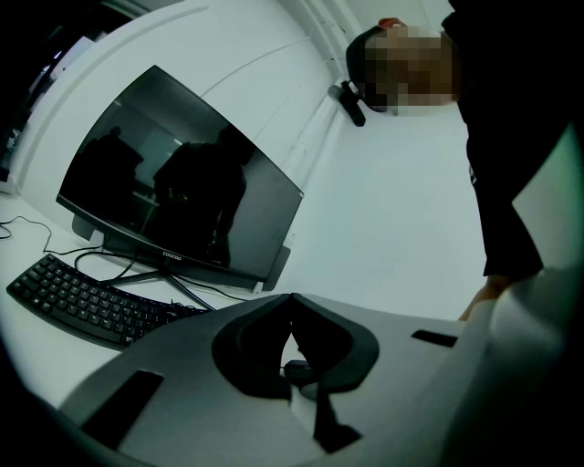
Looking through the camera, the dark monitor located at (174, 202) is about 24.6 centimeters away.
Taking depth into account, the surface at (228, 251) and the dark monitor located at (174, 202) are 18.4 centimeters apart.
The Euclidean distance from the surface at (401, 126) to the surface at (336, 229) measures 121.1 centimeters.
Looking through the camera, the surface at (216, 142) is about 28.1 centimeters away.
